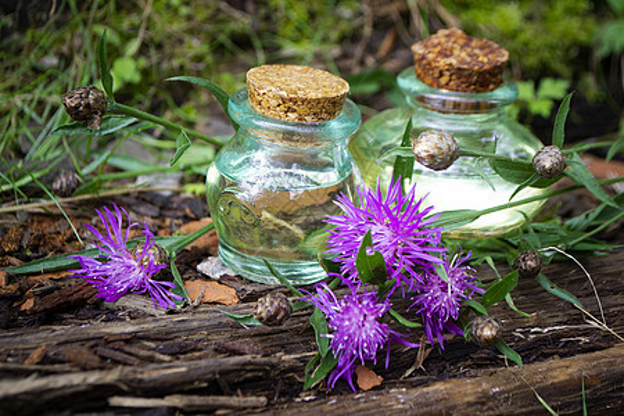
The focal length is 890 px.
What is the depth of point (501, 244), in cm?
40.1
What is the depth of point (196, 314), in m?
0.352
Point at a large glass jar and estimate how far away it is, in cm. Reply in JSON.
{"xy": [465, 171], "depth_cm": 38.2}
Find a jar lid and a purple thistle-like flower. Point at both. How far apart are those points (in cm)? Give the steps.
Jar lid: pixel (296, 93), depth ~ 33.7 cm
Purple thistle-like flower: pixel (386, 230), depth ~ 33.2 cm
Gap in the image plane ~ 6.2 cm
Depth gap = 33.7 - 33.2 = 0.5 cm
Straight-line distance = sqrt(gap in the image plane**2 + depth gap**2) = sqrt(6.2**2 + 0.5**2) = 6.2 cm
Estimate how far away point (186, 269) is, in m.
0.386
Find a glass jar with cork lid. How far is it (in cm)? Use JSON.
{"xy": [282, 171], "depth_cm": 35.3}
